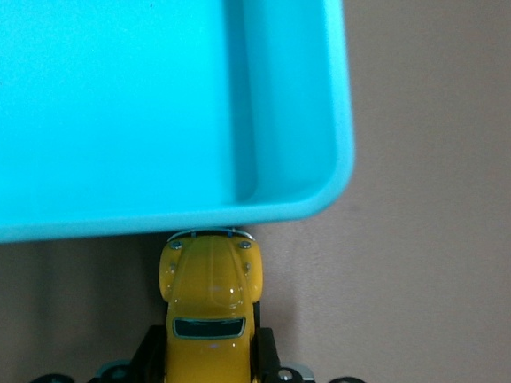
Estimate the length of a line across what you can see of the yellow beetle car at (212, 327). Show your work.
Actual size ≈ 3.5 cm
Edges: (166, 327), (255, 327)
Size in pixels = 255 - 166 = 89 px
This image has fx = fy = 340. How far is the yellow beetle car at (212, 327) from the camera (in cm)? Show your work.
Depth = focal length × actual size / size in pixels = 340 × 3.5 / 89 = 13.4 cm
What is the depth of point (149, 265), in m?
0.165
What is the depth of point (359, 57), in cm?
16.7
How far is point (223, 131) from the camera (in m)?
0.168
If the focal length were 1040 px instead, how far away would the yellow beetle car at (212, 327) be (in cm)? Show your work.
Depth = focal length × actual size / size in pixels = 1040 × 3.5 / 89 = 40.9 cm
